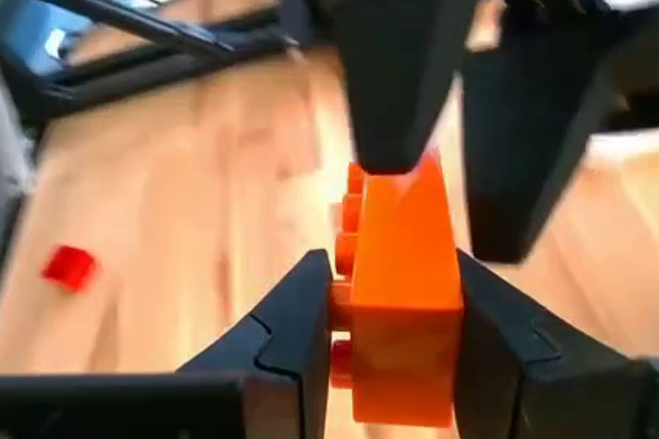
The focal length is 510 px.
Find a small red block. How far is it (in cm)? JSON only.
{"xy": [69, 268], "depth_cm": 43.0}
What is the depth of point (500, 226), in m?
0.116
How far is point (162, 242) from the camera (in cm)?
45.1
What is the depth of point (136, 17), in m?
0.519
